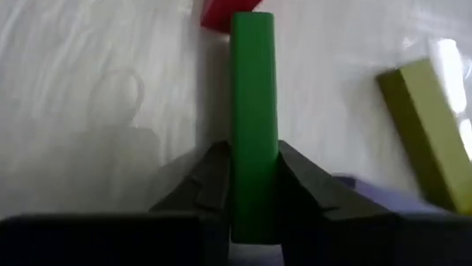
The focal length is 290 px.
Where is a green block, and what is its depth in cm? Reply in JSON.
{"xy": [451, 185], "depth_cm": 13.3}
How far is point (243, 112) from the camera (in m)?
0.09
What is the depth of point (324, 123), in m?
0.14
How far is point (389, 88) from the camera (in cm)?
14.4
